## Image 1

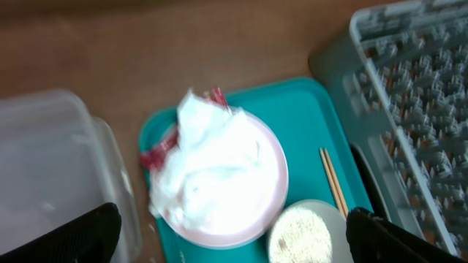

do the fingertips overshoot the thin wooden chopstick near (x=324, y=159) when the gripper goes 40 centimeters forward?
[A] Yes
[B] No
A
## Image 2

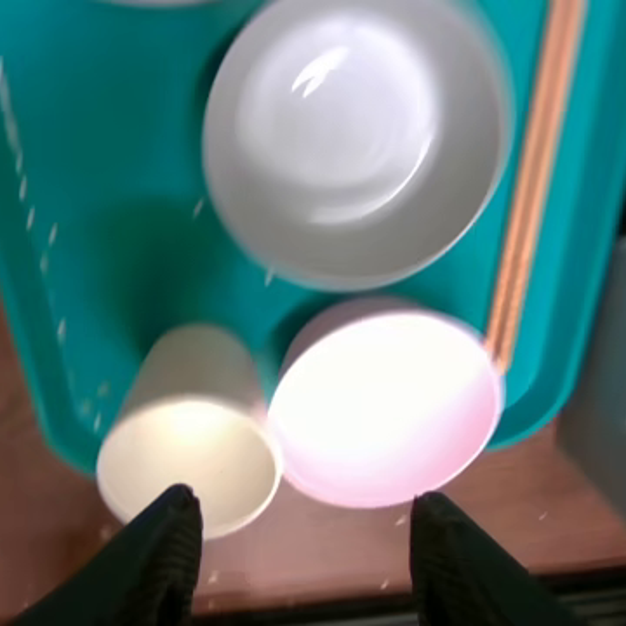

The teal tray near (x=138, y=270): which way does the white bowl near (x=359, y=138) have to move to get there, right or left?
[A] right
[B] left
B
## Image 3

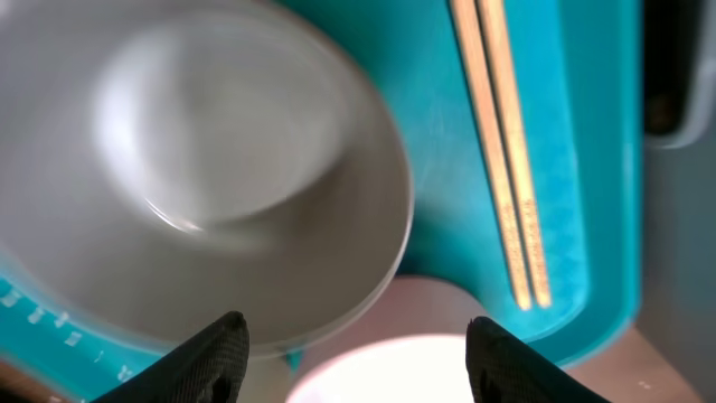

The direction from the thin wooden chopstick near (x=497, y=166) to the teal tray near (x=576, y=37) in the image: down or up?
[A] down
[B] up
B
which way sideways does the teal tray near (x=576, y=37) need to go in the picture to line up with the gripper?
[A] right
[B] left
B
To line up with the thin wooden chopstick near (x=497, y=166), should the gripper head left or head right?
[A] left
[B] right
B
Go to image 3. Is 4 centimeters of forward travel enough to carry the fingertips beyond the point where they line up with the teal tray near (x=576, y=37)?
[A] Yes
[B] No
B
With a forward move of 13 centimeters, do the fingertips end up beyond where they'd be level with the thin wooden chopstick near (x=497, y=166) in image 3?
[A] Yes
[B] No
A
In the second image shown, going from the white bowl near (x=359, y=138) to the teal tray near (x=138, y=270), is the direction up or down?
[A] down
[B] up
A
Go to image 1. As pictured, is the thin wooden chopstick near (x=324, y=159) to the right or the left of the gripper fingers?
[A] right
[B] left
A
